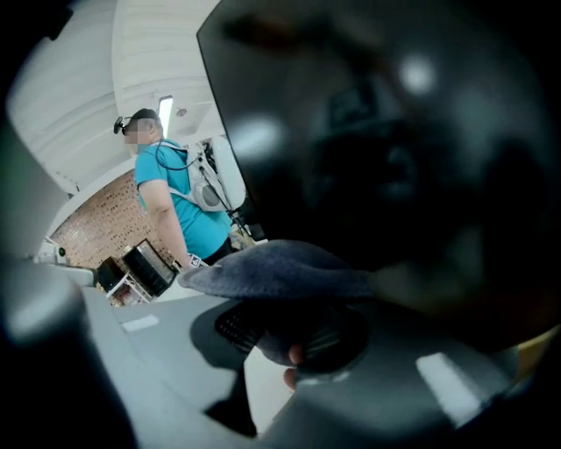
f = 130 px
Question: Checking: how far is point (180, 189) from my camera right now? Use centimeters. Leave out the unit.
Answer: 57.0

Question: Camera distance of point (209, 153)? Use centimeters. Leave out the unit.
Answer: 60.4

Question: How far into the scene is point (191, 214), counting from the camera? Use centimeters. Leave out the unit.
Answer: 62.4

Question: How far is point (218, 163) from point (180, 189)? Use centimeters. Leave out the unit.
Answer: 24.3

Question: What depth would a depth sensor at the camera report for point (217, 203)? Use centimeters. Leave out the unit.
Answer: 65.2

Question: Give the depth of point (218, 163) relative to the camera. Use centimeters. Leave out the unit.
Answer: 59.9

